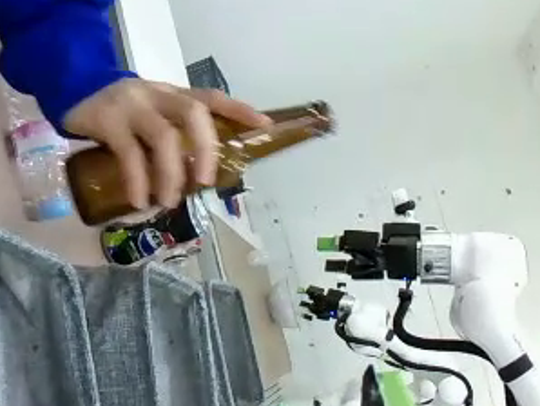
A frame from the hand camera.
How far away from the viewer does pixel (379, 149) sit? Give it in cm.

364.5 centimetres

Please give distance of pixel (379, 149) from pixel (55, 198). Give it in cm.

314.5 centimetres

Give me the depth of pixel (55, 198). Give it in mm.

626 millimetres

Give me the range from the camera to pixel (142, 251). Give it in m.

0.792 metres

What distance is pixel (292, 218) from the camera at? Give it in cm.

366.4 centimetres

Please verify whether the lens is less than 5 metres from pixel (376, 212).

Yes

